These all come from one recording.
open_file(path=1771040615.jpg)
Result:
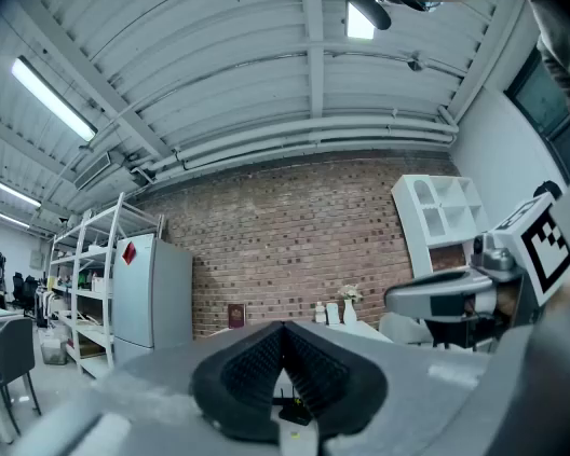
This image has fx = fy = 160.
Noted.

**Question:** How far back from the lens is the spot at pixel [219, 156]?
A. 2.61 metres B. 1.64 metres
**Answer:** B

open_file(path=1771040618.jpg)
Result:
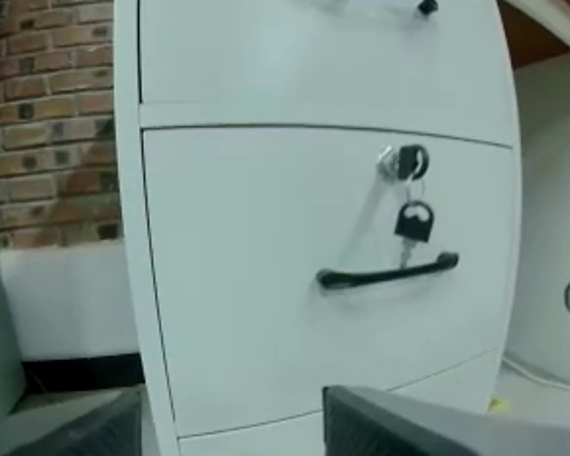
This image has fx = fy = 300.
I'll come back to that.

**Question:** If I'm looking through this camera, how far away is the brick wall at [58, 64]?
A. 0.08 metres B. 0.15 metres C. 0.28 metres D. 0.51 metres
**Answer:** D

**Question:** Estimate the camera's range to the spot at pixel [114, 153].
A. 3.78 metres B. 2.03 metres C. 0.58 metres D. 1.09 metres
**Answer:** C

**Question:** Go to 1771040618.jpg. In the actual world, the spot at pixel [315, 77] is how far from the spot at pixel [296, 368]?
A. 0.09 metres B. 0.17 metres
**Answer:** B

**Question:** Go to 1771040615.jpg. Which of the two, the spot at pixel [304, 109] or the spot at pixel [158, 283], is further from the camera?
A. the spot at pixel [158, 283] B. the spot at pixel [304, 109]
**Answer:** B

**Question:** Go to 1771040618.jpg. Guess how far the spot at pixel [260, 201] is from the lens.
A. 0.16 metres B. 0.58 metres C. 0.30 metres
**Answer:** A

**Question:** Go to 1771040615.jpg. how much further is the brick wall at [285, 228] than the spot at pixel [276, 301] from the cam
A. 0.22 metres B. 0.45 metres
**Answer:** A

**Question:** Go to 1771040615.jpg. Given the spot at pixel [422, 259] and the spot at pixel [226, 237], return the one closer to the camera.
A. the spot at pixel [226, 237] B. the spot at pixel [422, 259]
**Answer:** B

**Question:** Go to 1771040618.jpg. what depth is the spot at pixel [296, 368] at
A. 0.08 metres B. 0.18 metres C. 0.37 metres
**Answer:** B

